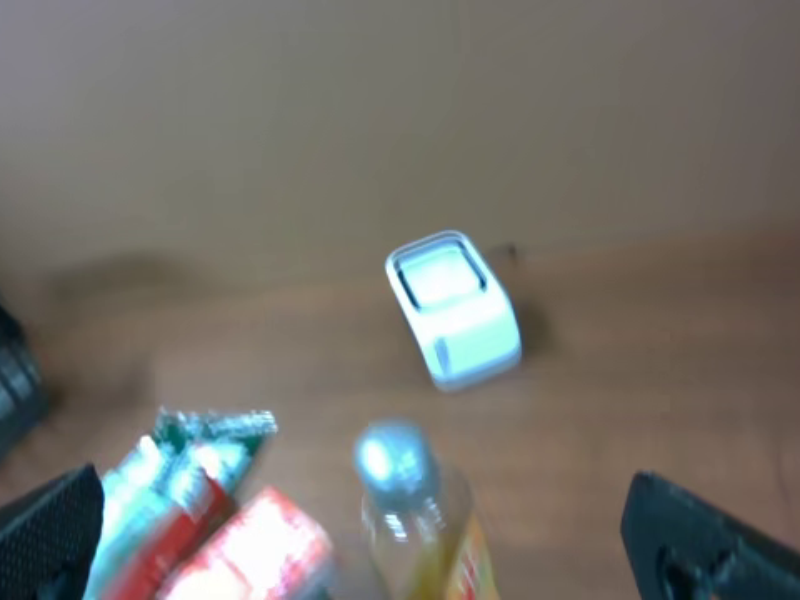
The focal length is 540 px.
Question: Which side of the frame should the arm head for if it wants to touch the package at (262, 560): right or left?
Answer: left

Question: If the yellow bottle at (422, 527) drifted to the right in the image and the package at (262, 560) didn't move, would the two get closer horizontally?
Answer: no

